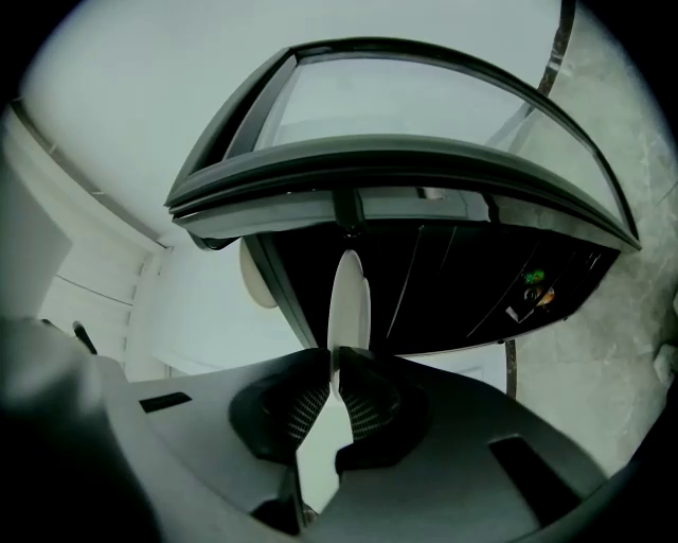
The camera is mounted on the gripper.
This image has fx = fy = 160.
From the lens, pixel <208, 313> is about 34.6 in away.
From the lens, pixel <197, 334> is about 32.9 in away.
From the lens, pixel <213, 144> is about 2.8 in away.
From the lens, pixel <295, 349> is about 29.6 in away.
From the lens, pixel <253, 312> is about 33.2 in away.
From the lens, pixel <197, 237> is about 3.7 in away.
